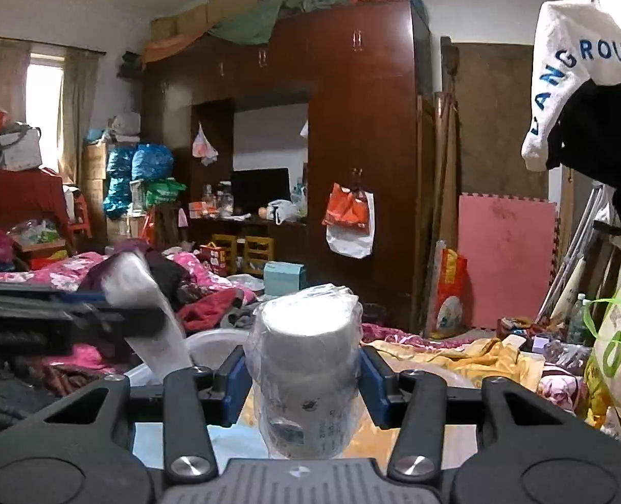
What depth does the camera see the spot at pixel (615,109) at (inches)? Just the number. 32.7
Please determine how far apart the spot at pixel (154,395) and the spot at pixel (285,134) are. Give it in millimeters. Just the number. 3266
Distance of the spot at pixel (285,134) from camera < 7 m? yes
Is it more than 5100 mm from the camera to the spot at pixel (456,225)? no
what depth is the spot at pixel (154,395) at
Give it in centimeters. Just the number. 8.7
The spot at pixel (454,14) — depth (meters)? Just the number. 2.405
